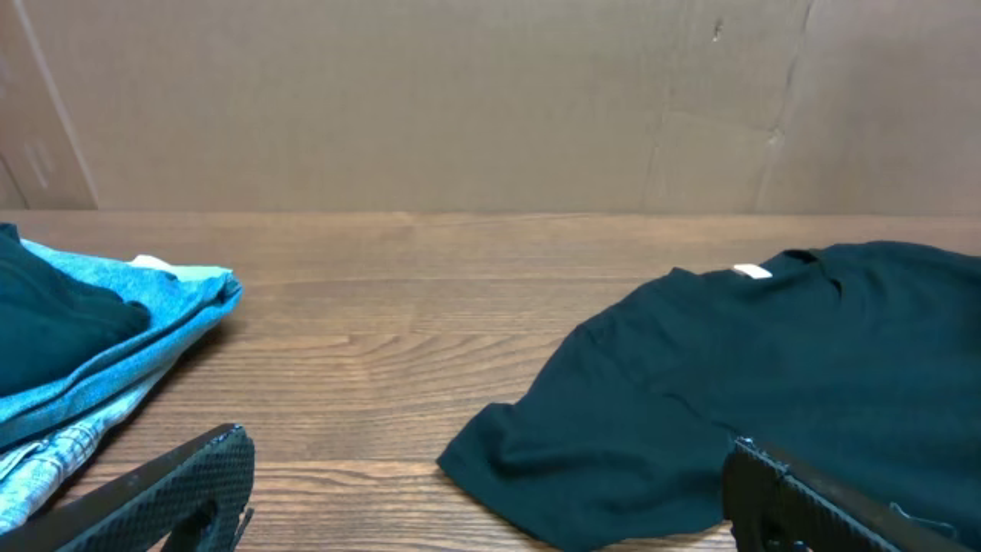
**Question:** What is the current distance between the fingertips and the black fabric at pixel (816, 359), in mm? A rough figure will do.
**Answer:** Around 384 millimetres

